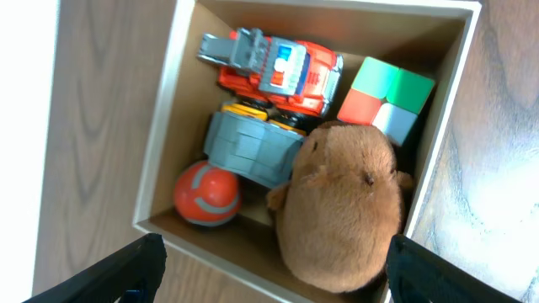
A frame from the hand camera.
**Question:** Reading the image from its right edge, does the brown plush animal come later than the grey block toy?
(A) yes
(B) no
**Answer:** B

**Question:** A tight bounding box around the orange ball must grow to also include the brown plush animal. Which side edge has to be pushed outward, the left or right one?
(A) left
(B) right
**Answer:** B

